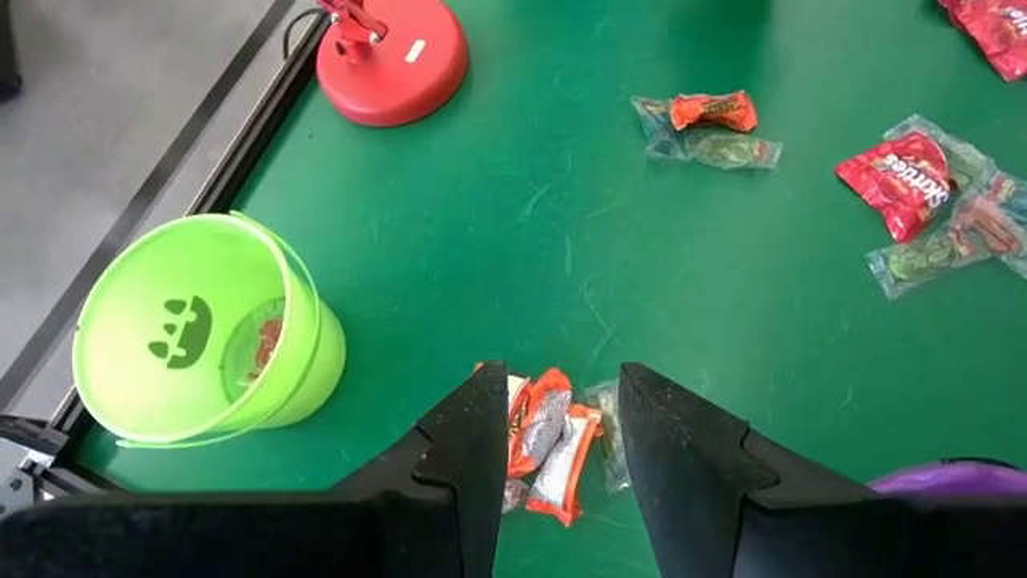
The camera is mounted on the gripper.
To touch the orange candy wrapper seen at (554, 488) and then the red candy seen at (896, 175), should the gripper travel to the right or left?
Answer: right
If the orange candy wrapper is nudged a bit to the left in the camera view, does the horizontal gap between it and the orange-red candy packet seen at (729, 109) shrink?
Answer: no
If a printer prints this photo starting from its bottom edge, which of the orange-red candy packet seen at (729, 109) or the orange candy wrapper gets printed first?
Answer: the orange candy wrapper
From the viewpoint of someone standing in front of the camera but facing toward the lens, on which side, left or right, does the red candy seen at (896, 175) sit relative to the orange-red candy packet seen at (729, 109)?
Answer: left
